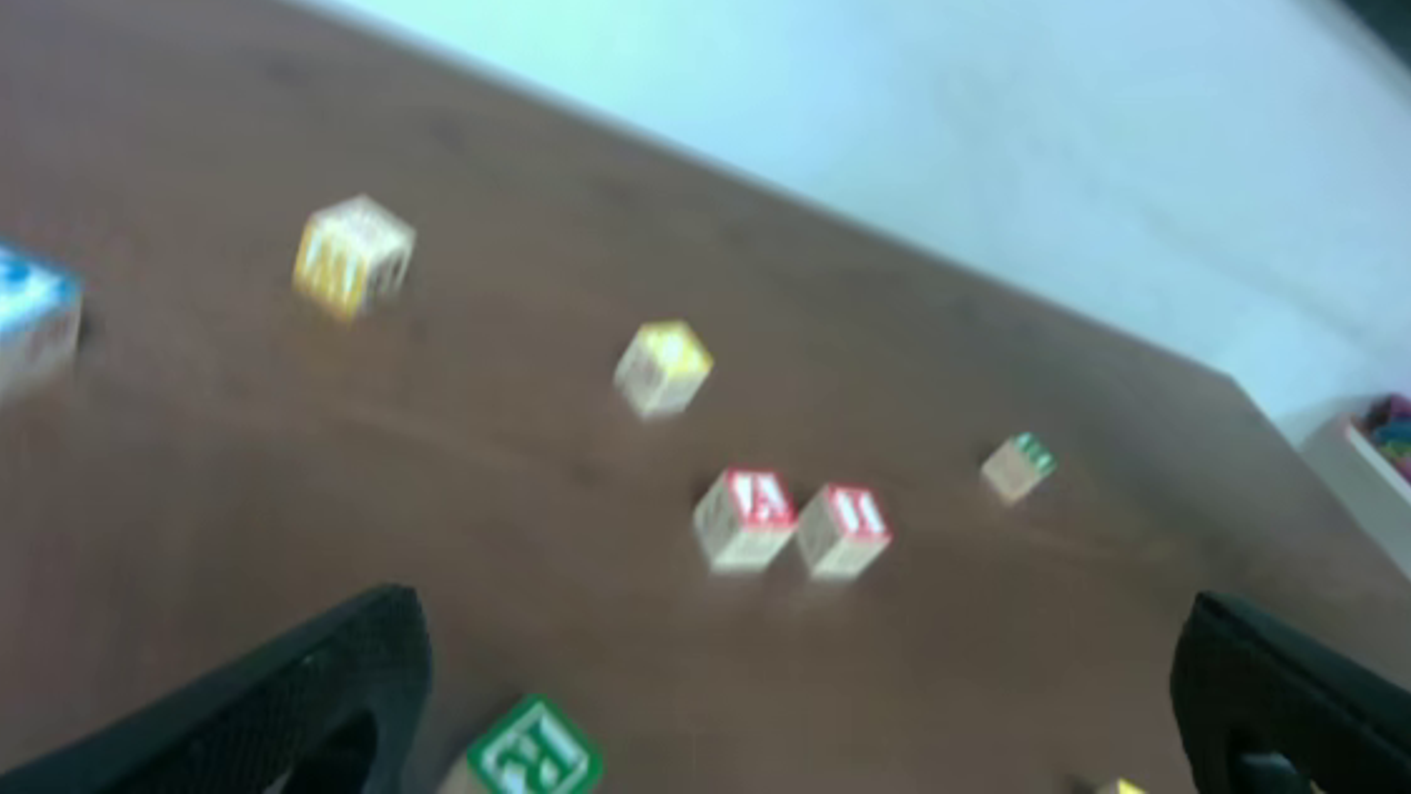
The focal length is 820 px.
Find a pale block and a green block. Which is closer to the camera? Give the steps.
Pale block: at (842, 521), depth: about 36.9 cm
Green block: at (528, 752), depth: about 22.2 cm
Comparison: 22.2 < 36.9
Answer: green block
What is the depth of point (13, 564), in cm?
21.6
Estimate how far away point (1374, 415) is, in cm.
124.3
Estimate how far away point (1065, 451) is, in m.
0.627
